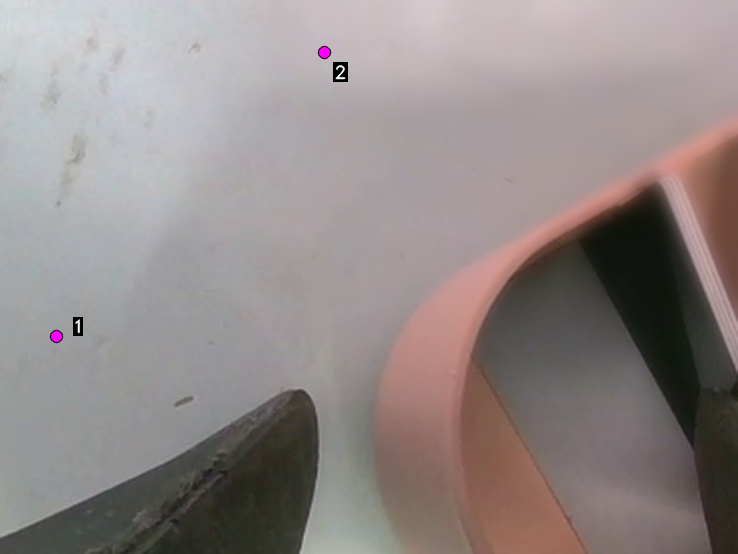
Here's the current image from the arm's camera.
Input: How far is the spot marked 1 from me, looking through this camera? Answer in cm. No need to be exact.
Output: 14
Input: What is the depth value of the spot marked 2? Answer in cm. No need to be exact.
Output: 17
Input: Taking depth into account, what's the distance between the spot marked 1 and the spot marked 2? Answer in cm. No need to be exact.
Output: 7
